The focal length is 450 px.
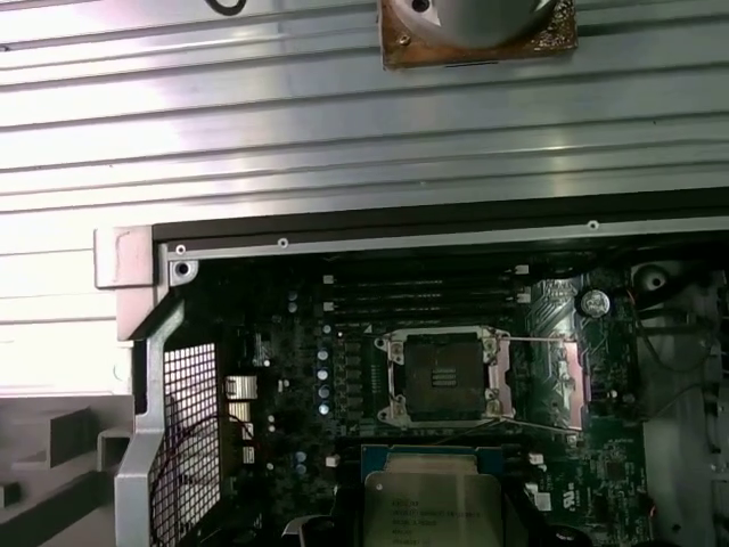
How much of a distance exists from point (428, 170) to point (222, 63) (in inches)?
7.55

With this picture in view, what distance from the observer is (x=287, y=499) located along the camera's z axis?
0.33m

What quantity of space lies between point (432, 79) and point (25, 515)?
1.378ft

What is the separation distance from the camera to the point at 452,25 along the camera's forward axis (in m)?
0.33

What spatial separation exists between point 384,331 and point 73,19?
36.8cm

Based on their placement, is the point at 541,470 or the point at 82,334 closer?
the point at 541,470

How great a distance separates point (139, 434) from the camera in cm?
21.1

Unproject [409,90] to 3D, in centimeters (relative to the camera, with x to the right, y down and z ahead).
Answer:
(3.5, -14.9, 35.4)

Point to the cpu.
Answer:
(433, 505)

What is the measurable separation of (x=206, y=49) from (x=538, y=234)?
32.0 cm

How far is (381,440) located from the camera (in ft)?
1.06

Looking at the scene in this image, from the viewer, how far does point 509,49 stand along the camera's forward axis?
13.43 inches

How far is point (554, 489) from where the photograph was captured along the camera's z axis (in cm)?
31.1

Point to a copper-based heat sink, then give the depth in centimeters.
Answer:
[478, 30], 32.9 centimeters

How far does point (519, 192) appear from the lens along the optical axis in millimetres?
345

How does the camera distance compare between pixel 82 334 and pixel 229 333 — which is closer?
pixel 229 333

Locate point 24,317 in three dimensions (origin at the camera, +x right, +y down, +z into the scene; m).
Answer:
(-0.297, 0.032, 0.389)

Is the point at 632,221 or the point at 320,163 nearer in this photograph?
the point at 632,221

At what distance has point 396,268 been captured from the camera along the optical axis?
1.056ft
